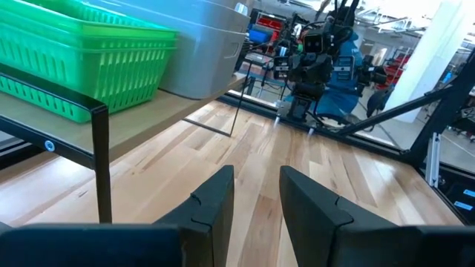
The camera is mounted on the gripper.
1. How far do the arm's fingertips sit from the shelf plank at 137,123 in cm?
13.2
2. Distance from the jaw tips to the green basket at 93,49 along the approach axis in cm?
5.4
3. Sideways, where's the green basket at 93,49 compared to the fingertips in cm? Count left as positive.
9.7
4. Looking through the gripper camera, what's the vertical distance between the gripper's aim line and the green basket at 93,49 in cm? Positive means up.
5.5
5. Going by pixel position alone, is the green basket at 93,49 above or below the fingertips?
above
